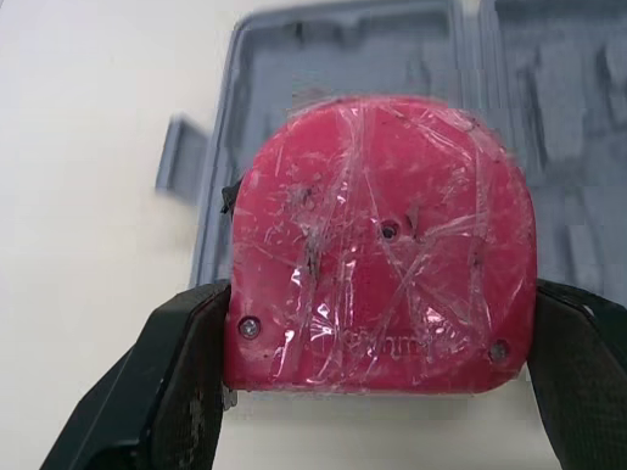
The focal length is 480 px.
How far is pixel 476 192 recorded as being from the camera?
0.09 m

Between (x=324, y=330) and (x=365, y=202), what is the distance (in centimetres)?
2.5

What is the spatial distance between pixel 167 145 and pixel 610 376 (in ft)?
0.64

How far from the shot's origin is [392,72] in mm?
238

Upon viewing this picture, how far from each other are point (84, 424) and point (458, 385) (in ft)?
0.20

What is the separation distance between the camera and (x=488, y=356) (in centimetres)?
8.5

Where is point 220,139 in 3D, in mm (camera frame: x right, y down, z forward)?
(-45, -47, 236)

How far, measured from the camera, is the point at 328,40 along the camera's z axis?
257mm

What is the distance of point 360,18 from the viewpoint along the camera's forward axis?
25.1 centimetres

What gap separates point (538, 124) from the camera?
0.20m

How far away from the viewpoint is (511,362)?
0.09 metres

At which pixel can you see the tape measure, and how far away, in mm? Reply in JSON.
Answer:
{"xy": [379, 245], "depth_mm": 87}

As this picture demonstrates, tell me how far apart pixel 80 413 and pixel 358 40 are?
0.23m

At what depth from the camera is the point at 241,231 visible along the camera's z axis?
0.09 metres

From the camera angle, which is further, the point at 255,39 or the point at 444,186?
the point at 255,39

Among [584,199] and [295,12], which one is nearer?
[584,199]

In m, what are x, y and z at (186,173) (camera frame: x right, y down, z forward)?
(-0.058, -0.028, 0.225)

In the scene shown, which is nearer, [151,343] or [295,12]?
[151,343]
